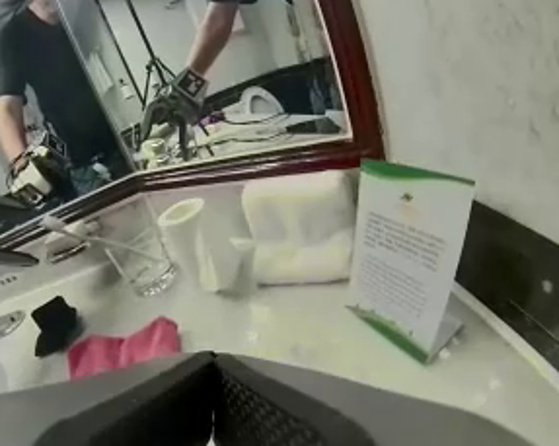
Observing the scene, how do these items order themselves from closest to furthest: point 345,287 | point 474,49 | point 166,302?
1. point 474,49
2. point 345,287
3. point 166,302

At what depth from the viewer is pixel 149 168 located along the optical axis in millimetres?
432

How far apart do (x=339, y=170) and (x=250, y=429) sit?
0.871ft

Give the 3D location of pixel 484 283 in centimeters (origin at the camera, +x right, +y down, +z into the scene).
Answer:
(17.4, 5.2, 23.1)

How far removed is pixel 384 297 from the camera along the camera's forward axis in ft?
0.801

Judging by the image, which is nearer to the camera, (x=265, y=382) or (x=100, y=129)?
(x=265, y=382)

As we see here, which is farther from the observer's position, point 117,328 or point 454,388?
point 117,328

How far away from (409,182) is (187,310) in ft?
0.924

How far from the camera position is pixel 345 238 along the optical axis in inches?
12.39

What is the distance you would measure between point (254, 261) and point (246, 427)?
265 millimetres

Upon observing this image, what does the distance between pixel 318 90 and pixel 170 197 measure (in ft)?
0.912

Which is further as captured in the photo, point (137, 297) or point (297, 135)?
point (137, 297)

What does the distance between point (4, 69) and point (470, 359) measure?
2.286 ft

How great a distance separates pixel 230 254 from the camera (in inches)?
14.44

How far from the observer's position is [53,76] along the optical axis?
1.116ft

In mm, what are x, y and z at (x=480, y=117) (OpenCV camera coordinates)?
(137, -67, 177)

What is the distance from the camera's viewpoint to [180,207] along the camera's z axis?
36.1 cm

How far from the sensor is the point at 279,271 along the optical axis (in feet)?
1.109

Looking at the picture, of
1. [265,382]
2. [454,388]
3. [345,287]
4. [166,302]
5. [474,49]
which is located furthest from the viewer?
[166,302]

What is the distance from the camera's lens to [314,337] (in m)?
0.273

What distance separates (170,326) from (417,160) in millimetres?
299

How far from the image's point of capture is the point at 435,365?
0.715 feet

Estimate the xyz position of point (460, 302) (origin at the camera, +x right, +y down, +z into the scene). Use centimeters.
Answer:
(16.9, 7.4, 25.7)
